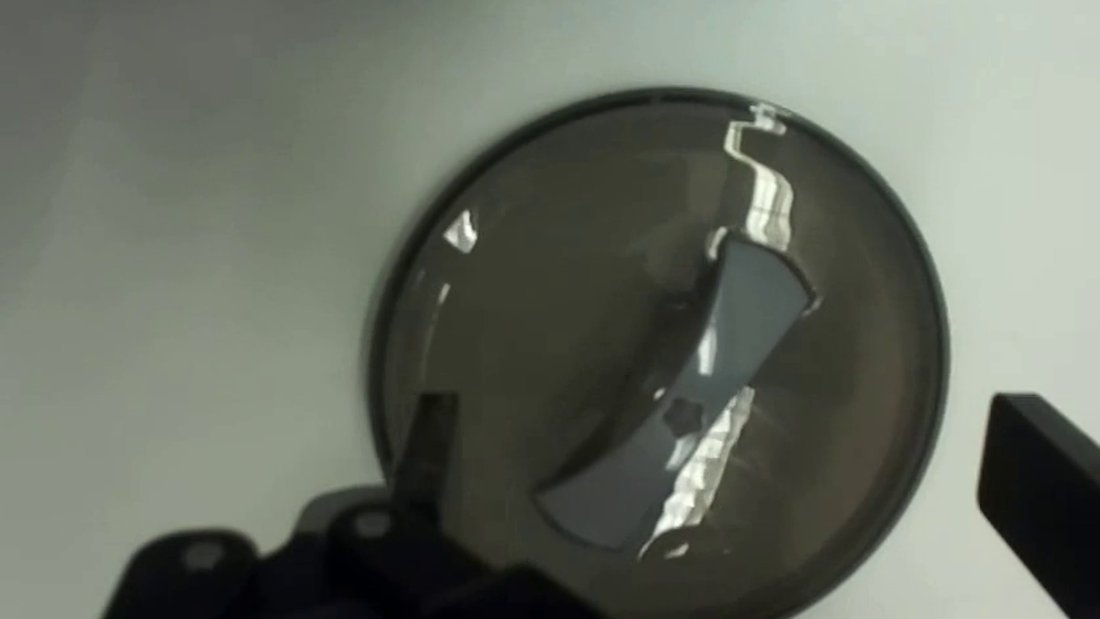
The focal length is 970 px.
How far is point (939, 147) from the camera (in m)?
0.186
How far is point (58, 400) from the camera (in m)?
0.182
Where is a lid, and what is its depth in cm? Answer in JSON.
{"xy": [664, 297], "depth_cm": 18.6}
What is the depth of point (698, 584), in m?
0.200
